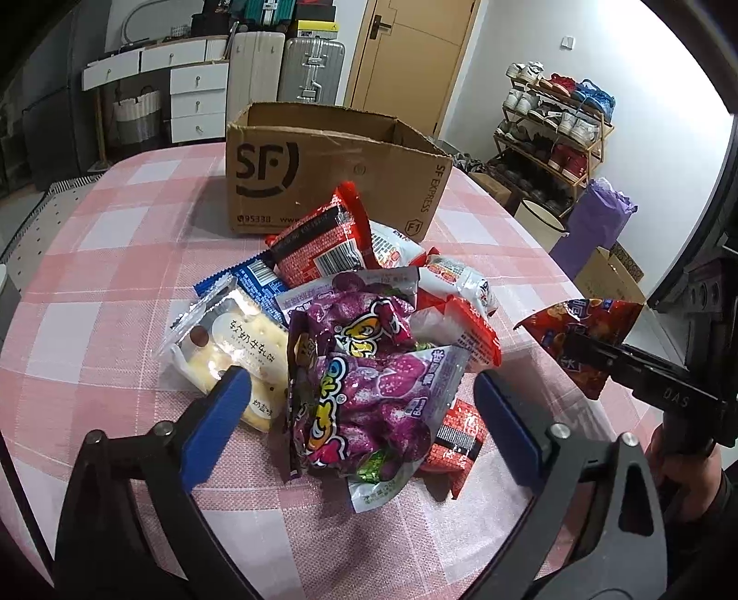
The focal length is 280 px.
The nearer to the camera, of the pink checked table at (115, 258) and the purple snack bag at (369, 397), is the purple snack bag.
As the crow flies, the pale biscuit packet at (230, 341) to the pink checked table at (115, 258) is 22 cm.
Looking at the open SF cardboard box at (322, 176) and the shoe rack at (553, 125), what sits nearer the lens is the open SF cardboard box.
The scene depth at the pale biscuit packet at (230, 341) is 16 cm.
From where the picture was taken, point (303, 285) is about 21 cm away.
The depth of point (364, 129) is 39 cm.
The camera's distance to point (370, 429) comes out to 14 cm.
